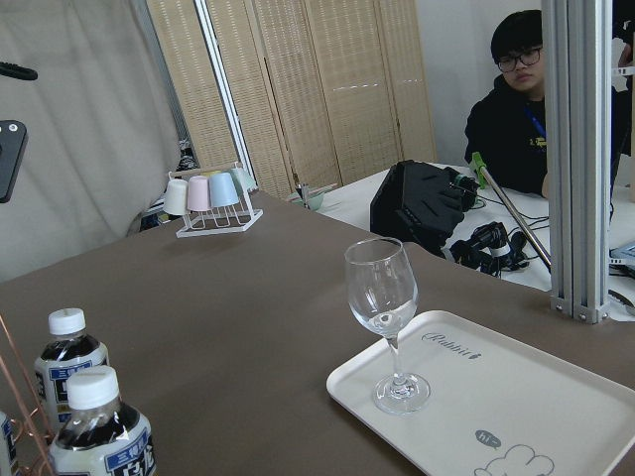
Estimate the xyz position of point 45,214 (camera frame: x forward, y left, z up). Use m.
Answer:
(1.826, 1.090, 0.087)

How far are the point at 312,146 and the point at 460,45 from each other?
1.43 metres

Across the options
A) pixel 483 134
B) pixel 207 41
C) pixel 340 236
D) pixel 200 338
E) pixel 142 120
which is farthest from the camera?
pixel 142 120

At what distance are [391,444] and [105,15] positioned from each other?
197.7 centimetres

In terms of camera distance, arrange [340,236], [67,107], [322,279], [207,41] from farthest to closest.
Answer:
1. [67,107]
2. [207,41]
3. [340,236]
4. [322,279]

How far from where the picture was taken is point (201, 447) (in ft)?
1.81

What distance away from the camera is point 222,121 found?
6.590 ft

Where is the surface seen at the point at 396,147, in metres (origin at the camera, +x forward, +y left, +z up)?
(2.604, -0.441, 0.507)

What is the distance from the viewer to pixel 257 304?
2.786ft

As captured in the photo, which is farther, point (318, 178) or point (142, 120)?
point (318, 178)

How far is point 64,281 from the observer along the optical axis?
1199mm

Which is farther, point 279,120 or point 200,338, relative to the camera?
point 279,120

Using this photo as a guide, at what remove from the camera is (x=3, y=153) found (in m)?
0.32

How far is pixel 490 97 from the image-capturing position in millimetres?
1599

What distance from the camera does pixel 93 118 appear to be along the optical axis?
6.111 ft

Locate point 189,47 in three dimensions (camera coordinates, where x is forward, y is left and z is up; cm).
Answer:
(187.9, 53.1, 77.7)

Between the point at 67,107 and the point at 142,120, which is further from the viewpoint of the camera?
the point at 142,120

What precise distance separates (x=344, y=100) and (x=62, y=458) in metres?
2.19

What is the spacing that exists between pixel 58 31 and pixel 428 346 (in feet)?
6.11

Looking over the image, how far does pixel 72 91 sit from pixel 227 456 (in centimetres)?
175.5

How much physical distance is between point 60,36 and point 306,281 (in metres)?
1.56

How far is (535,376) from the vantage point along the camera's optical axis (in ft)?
1.75

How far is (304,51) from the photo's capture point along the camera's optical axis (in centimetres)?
217.6
